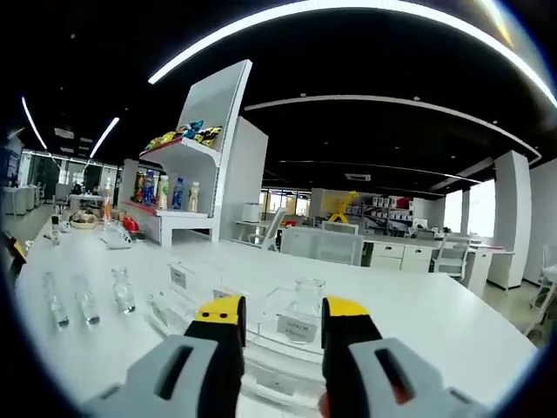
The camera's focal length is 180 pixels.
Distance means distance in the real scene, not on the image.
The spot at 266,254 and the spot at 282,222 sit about 6.3 feet from each other.
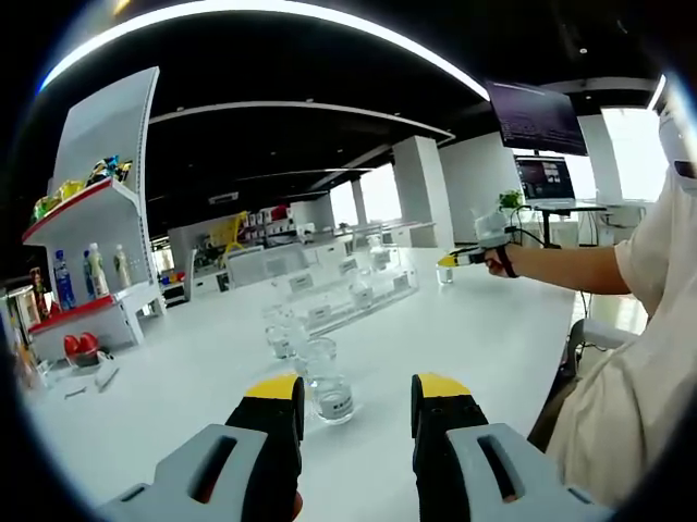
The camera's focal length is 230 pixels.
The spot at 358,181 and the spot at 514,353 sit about 18.6 feet from each other.
